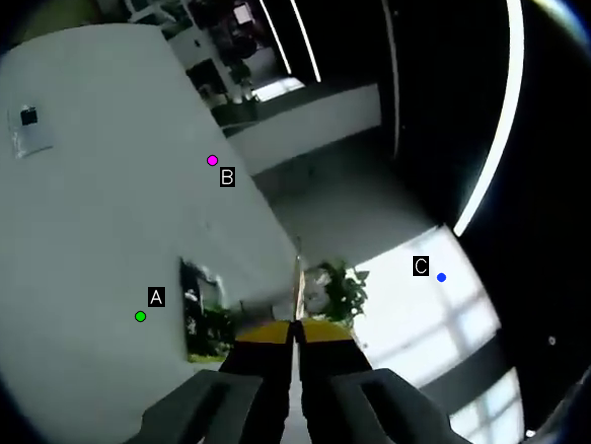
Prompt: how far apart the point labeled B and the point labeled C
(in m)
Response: 2.74 m

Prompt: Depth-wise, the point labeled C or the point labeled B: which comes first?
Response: The point labeled B

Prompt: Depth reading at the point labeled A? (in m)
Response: 0.16 m

